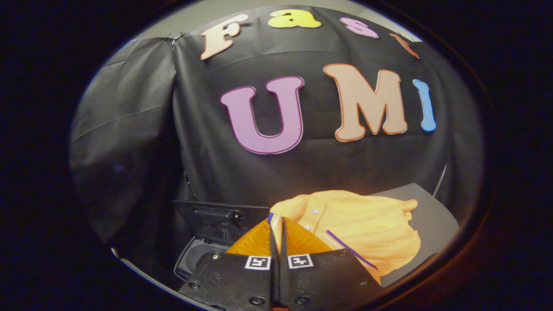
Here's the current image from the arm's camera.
farthest of pixel <222, 218> and pixel <328, 145> ... Pixel <328, 145>.
estimated depth of pixel <230, 111> ... 47.3 centimetres.
camera range to pixel <315, 123> ... 44.1 centimetres.
